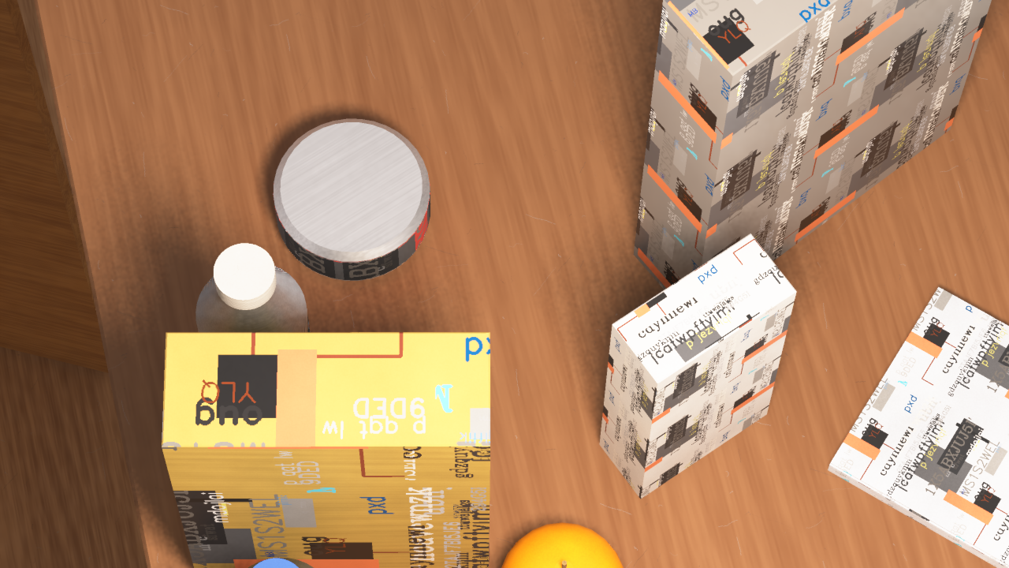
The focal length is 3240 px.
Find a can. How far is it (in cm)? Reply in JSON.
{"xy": [352, 199], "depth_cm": 174.8}
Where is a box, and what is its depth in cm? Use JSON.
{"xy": [330, 447], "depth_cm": 152.2}
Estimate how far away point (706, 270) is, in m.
1.581
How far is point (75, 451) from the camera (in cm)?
272.9
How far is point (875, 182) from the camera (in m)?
1.787
